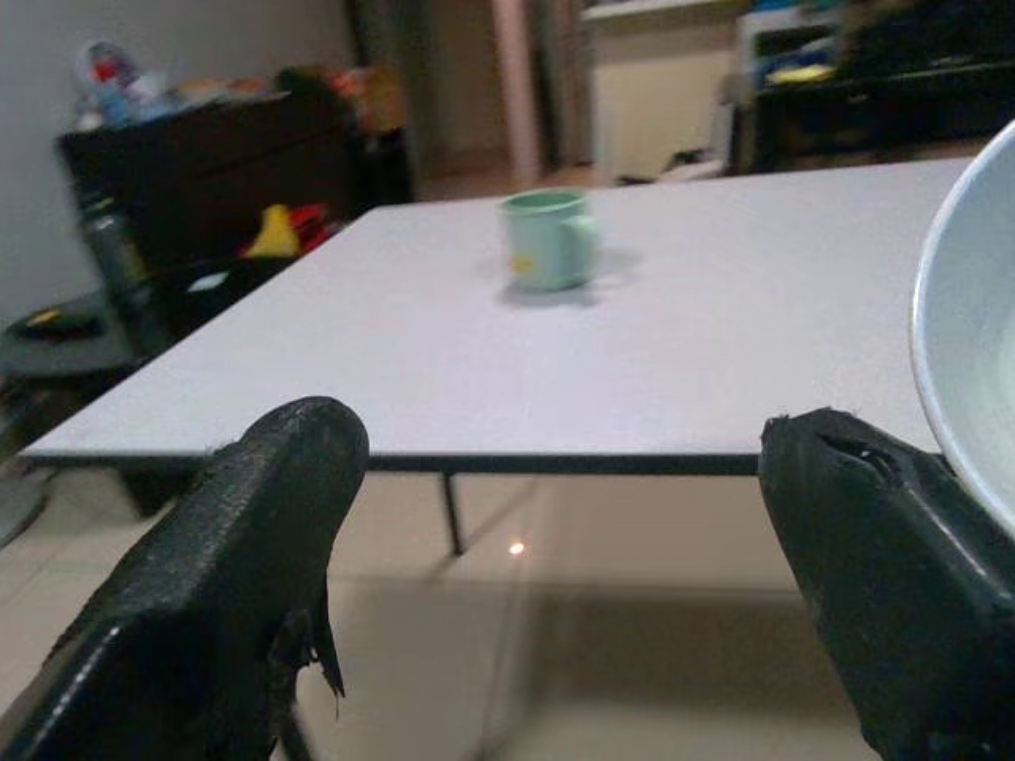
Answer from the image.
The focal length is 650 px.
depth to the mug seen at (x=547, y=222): 53.1 cm
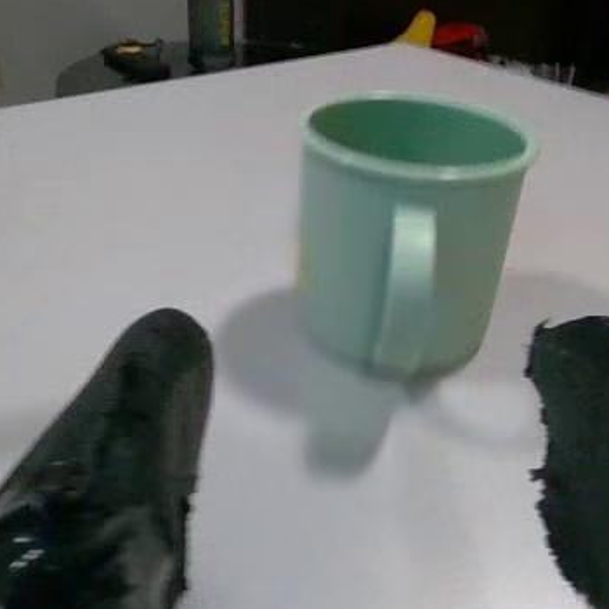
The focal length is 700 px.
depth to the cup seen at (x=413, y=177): 20.3 cm
